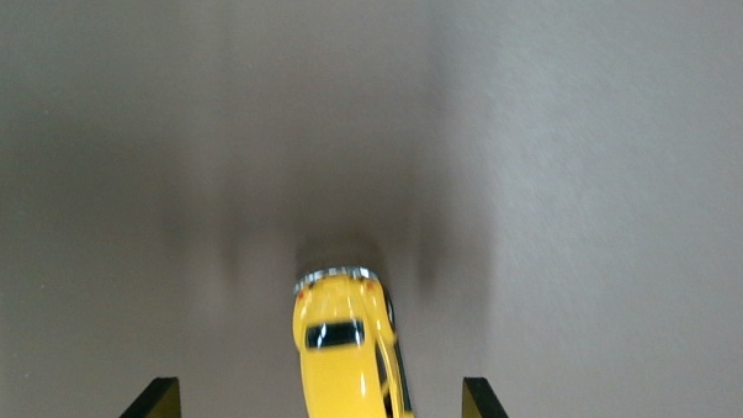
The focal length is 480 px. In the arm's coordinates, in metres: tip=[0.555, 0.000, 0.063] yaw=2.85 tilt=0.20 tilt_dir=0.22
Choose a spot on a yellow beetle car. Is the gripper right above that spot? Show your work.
Yellow beetle car: pixel (357, 403)
Spot straight below the gripper: (343, 337)
Offset right in the image ≈ 0.006 m
Offset up in the image ≈ -0.028 m
Image right, in the arm's axes = (cos(yaw), sin(yaw)) = (cos(2.85), sin(2.85)) = (-0.958, 0.287)
Image up, in the arm's axes = (-sin(yaw), cos(yaw)) = (-0.287, -0.958)
Move = offset right × image right + offset up × image up = 0.006 × (-0.958, 0.287) + (-0.028) × (-0.287, -0.958) = (0.002, 0.029) m
Target = tip + move = (0.555, 0.000) + (0.002, 0.029) = (0.557, 0.029) m
Length of the move = √(0.002² + 0.029²) = 0.029 m
Lined up (within 0.02 m)? 0.029 ≥ 0.02, so no
